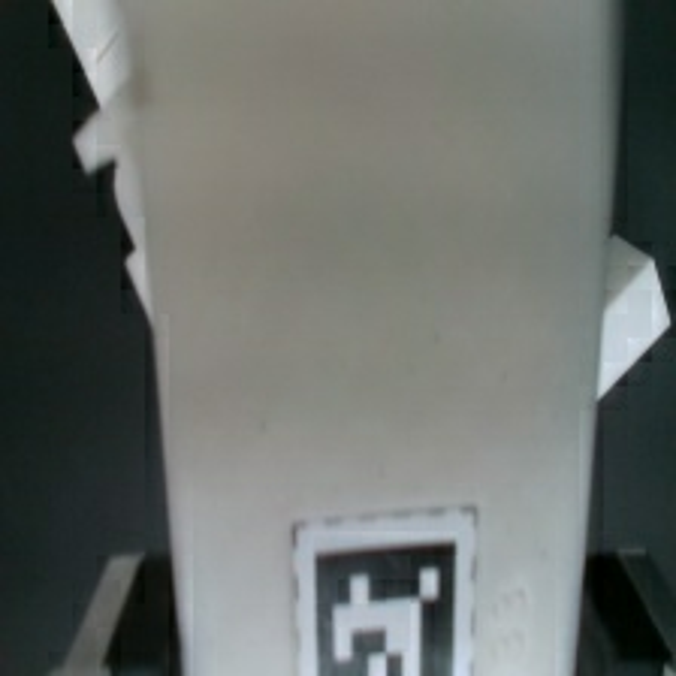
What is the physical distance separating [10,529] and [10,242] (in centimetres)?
8.6

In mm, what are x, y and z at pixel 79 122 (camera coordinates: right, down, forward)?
(-118, -53, 215)

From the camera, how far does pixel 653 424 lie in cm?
25.4

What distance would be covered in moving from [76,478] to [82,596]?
0.039m

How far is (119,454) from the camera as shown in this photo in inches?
9.57

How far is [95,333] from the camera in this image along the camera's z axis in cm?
23.2

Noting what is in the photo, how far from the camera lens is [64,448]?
0.793 feet

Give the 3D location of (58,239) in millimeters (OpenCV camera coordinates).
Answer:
(-132, -24, 223)

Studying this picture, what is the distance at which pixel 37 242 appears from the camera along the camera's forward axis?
223 millimetres

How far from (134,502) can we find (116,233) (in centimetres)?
7.9

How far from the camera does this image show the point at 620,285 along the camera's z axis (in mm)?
214

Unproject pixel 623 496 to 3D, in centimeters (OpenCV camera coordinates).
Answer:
(15.3, 5.0, 26.1)

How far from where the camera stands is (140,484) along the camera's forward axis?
0.246 m

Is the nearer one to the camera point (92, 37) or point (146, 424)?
point (92, 37)

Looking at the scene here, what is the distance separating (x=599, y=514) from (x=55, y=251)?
288mm

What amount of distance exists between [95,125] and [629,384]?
27.1 centimetres

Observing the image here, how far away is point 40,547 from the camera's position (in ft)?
0.819

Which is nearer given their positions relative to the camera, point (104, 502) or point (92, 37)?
point (92, 37)

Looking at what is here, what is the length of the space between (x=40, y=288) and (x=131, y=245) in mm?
45

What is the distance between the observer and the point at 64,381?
0.773 ft
